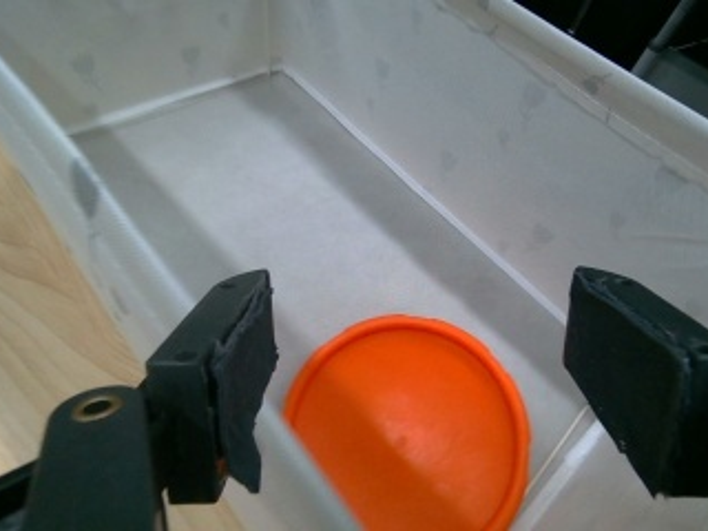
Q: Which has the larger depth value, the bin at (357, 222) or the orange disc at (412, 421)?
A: bin
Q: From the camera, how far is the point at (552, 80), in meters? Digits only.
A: 0.305
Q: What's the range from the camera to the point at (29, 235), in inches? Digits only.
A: 14.4
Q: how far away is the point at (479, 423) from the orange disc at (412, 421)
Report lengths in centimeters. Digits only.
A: 4.6
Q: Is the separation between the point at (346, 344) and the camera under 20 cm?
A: no
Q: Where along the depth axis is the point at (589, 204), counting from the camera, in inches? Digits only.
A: 12.9
